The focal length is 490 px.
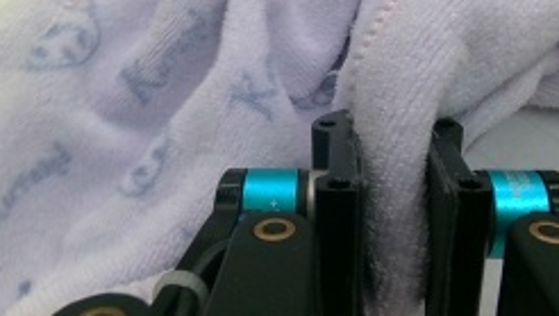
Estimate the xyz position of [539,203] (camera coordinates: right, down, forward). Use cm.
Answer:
(4.0, 0.7, 7.2)

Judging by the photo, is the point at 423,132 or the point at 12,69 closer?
the point at 423,132

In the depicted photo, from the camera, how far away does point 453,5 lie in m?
0.083

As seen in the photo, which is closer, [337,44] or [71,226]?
[71,226]

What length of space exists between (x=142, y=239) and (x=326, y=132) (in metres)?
0.040

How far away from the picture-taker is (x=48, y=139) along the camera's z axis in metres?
0.100

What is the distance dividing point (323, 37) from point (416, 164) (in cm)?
5.2

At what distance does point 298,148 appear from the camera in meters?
0.111

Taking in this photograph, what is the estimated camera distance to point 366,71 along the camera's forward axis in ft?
0.283

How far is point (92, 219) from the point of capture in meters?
0.101

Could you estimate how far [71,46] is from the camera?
104 millimetres

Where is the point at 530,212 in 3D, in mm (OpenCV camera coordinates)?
(38, 8, 71)

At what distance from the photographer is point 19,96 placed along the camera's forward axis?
0.327ft

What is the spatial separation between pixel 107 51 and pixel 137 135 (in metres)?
0.019

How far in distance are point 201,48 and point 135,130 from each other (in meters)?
0.025

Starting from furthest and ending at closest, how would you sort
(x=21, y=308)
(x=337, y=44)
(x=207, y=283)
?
(x=337, y=44) > (x=21, y=308) > (x=207, y=283)

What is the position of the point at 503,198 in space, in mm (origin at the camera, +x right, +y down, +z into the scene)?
(34, 6, 73)

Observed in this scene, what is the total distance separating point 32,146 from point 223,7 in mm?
54

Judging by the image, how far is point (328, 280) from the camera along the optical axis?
3.14 inches

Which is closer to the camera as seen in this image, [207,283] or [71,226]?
[207,283]

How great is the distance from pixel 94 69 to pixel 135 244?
0.123 feet

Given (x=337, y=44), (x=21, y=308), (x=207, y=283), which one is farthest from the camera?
(x=337, y=44)

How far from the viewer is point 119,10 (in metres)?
0.112
